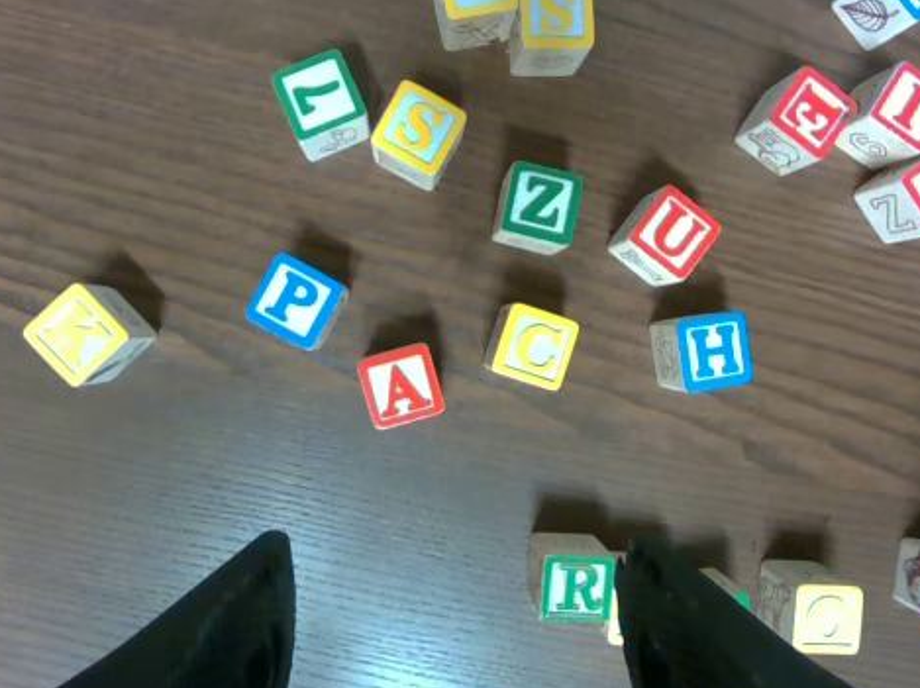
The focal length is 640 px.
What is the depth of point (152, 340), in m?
0.274
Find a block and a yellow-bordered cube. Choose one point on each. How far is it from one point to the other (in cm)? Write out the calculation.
Block: pixel (314, 85), depth ≈ 25.2 cm
Yellow-bordered cube: pixel (87, 334), depth ≈ 24.7 cm
Offset in the image plane ≈ 13.2 cm
Depth offset = 25.2 - 24.7 = 0.5 cm
Straight-line distance = sqrt(offset in the image plane^2 + depth offset^2) = sqrt(13.2^2 + 0.5^2) = 13.2 cm
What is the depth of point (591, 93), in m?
0.292
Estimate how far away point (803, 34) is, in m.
0.299
